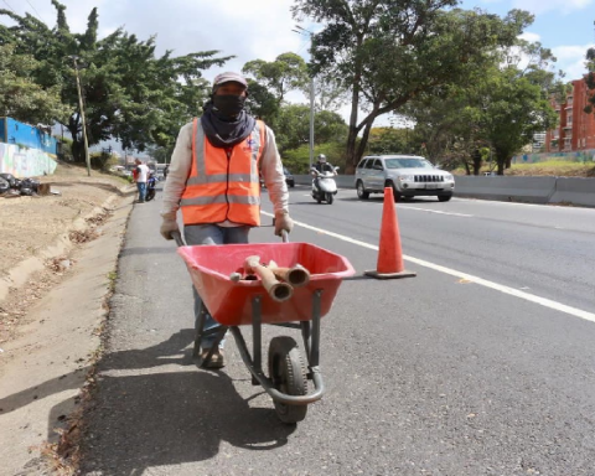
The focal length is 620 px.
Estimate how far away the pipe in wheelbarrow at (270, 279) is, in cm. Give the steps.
Opposite edges: (245, 259), (288, 298)
True size ≈ 27.9 cm
Size in the image = √((288 - 245)² + (298 - 259)²) = 58 px
Depth = focal length × true size / size in the image = 620 × 27.9 / 58 = 298.2 cm
